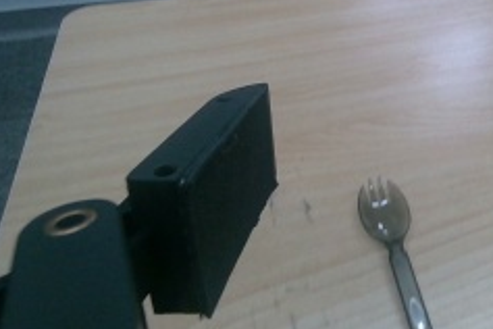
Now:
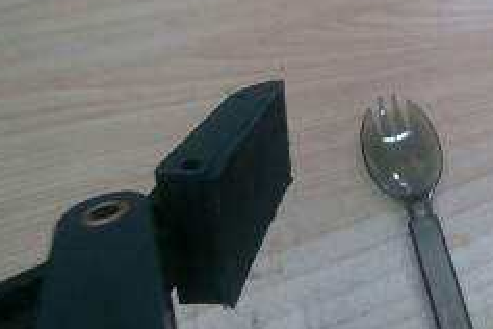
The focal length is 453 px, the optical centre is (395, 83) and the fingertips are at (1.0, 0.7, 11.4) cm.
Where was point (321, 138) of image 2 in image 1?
[331, 205]
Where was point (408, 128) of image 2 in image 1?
[388, 198]
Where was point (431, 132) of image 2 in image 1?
[403, 201]
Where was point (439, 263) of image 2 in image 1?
[408, 281]
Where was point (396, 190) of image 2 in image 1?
[381, 236]
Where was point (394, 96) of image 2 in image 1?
[379, 177]
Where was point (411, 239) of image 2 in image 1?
[390, 266]
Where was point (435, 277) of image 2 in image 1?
[406, 289]
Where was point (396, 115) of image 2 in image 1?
[380, 189]
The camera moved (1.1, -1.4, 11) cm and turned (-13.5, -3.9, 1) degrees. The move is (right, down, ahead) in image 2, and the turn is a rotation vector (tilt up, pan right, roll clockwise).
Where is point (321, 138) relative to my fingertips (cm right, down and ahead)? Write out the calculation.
In image 1: (331, 205)
Lens distortion: small
Without the rotation = (331, 205) rotated by (13.5, 3.9, -1) degrees = (365, 96)
Shift in x = 365 − 321 = 44 px
Pixels from centre = 365 − 395 = -30 px
Depth = (focal length × move right − pixels from centre × move ahead) / shift = (453 × 1.1 − (-30) × 11) / 44 = (498.3 − (-330)) / 44 = 828.3 / 44 = 18.8 cm
Right of the camera = (x − centre x) × depth / focal length = (321 − 395) × 18.8 / 453 = -3.1 cm
Down from the camera = (y − centre y) × depth / focal length = (138 − 83) × 18.8 / 453 = 2.3 cm
From the fingertips = (right, down, depth) − fingertips = (-3.1, 2.3, 18.8) − (1.0, 0.7, 11.4) = (-4.1, 1.6, 7.4) cm
Between the fingers? no
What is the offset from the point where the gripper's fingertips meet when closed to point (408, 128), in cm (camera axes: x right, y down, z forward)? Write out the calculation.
In image 1: (388, 198)
Lens distortion: small
Without the rotation = (388, 198) rotated by (13.5, 3.9, -1) degrees = (420, 89)
Shift in y = 89 − 128 = -39 px
Pixels from centre = 89 − 83 = 6 px
Depth = (focal length × move down − pixels from centre × move ahead) / shift = (453 × (-1.4) − 6 × 11) / (-39) = (-634.2 − 66) / (-39) = -700.2 / (-39) = 18.0 cm
Right of the camera = (x − centre x) × depth / focal length = (408 − 395) × 18.0 / 453 = 0.5 cm
Down from the camera = (y − centre y) × depth / focal length = (128 − 83) × 18.0 / 453 = 1.8 cm
From the fingertips = (right, down, depth) − fingertips = (0.5, 1.8, 18.0) − (1.0, 0.7, 11.4) = (-0.5, 1.1, 6.6) cm
Between the fingers? no
